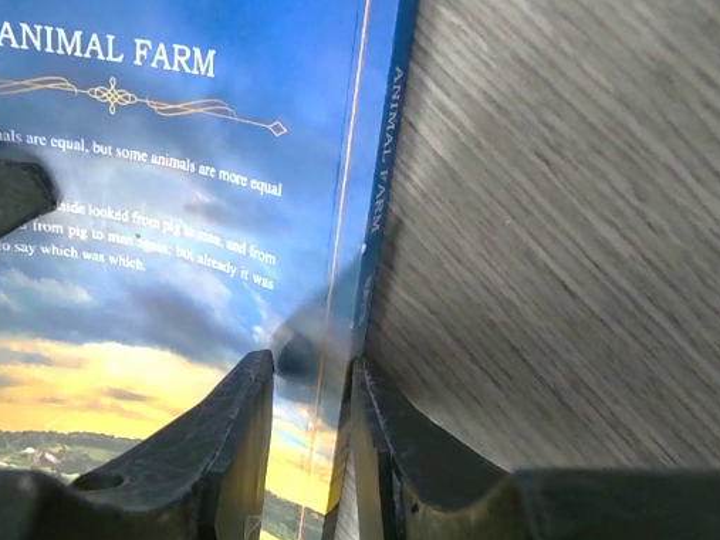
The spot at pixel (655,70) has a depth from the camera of 10.2 centimetres.
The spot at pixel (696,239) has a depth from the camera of 10.5 centimetres.
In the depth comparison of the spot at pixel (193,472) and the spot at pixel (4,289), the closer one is the spot at pixel (193,472).
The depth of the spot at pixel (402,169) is 12.9 centimetres.
